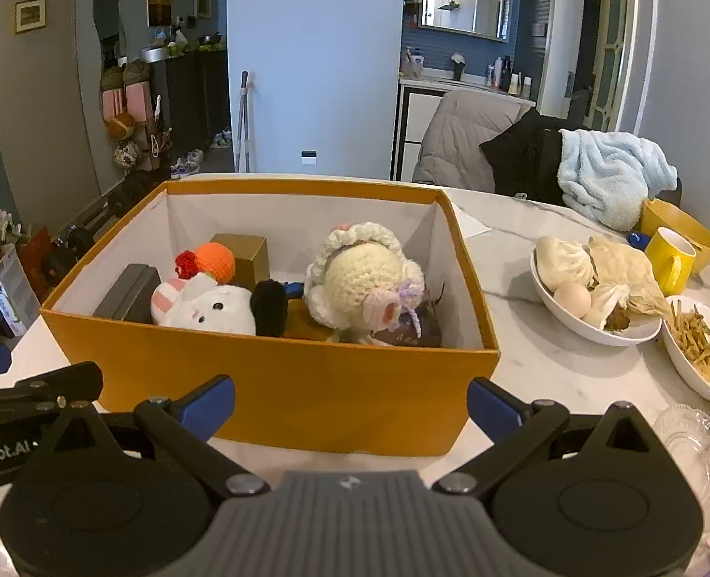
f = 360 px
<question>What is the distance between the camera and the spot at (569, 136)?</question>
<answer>The range from the camera to the spot at (569, 136) is 65.5 cm.</answer>
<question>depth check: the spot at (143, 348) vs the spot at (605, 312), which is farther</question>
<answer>Looking at the spot at (143, 348) and the spot at (605, 312), the one further back is the spot at (605, 312).</answer>
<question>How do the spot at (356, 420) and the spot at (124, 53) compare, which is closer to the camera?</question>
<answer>Comparing how far the spot at (356, 420) and the spot at (124, 53) are from the camera, the nearer is the spot at (356, 420).</answer>
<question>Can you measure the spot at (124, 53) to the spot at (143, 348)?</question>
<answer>The real-world distance between the spot at (124, 53) and the spot at (143, 348) is approximately 313.3 cm.</answer>
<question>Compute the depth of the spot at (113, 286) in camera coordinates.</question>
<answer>The distance from the camera to the spot at (113, 286) is 26.8 cm.</answer>
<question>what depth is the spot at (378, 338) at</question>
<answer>The depth of the spot at (378, 338) is 24.5 cm.</answer>
